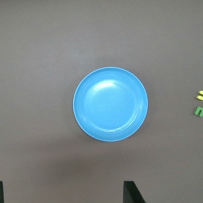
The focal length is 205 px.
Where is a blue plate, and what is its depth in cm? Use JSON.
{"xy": [110, 104], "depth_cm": 55.5}
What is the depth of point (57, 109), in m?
0.56
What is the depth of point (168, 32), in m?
0.54
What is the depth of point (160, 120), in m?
0.56
